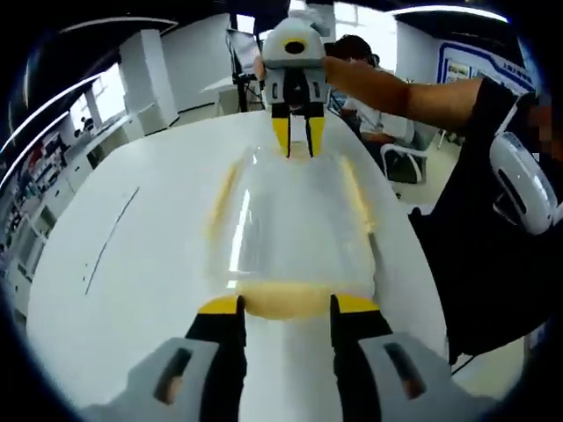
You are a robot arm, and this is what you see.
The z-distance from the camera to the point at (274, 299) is twelve centimetres.
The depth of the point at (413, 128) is eighty-three centimetres.
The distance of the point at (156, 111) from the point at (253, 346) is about four hundred forty-six centimetres.
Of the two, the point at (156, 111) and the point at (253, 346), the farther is the point at (156, 111).
